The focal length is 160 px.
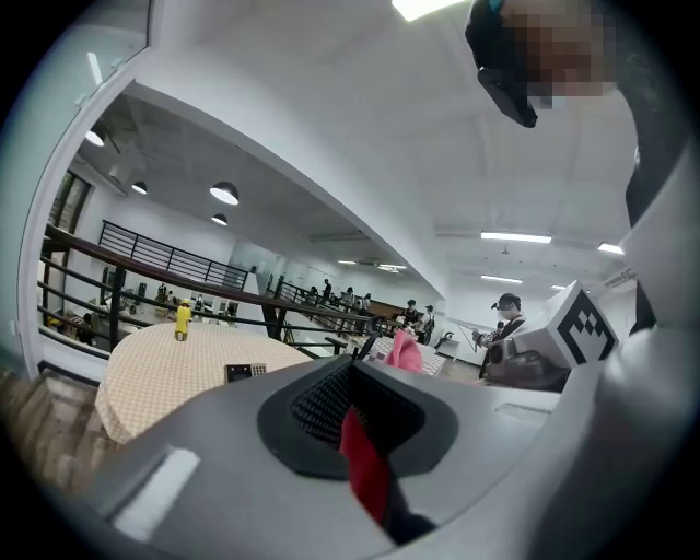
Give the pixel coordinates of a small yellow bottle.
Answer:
(183,321)

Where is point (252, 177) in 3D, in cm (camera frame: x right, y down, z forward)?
(-293.3, -300.6, 413.7)

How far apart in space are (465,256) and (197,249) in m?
10.20

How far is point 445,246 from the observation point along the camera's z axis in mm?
5068

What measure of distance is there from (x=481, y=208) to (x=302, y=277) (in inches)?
294.93

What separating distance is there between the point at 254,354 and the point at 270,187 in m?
5.36

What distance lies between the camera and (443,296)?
19.677ft

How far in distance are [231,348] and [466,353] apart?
7.63m

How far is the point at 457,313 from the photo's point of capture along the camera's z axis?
235.32 inches

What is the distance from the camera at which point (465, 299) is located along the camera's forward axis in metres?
5.94

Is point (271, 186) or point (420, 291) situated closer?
point (271, 186)

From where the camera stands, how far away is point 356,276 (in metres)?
8.46

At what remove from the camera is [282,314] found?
153.8 centimetres

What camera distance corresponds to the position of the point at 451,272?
654.7 cm

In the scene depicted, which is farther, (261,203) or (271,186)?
(261,203)

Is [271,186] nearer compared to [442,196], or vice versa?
[442,196]

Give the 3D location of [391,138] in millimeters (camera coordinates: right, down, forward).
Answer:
(706, -2324, 2241)

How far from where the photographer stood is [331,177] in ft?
5.74
